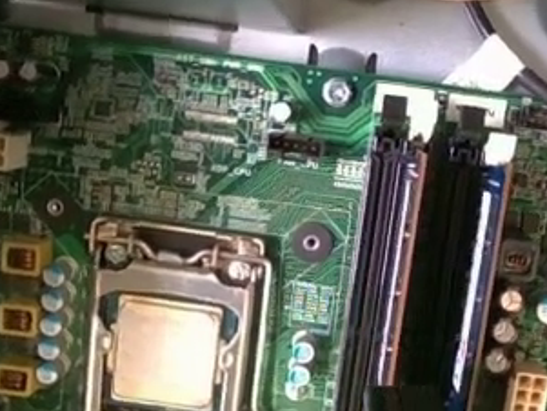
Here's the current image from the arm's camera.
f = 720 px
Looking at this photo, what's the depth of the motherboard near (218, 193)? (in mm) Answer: 210 millimeters.
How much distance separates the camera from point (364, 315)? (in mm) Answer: 204 millimeters.
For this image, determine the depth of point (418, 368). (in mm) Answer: 198 millimeters.
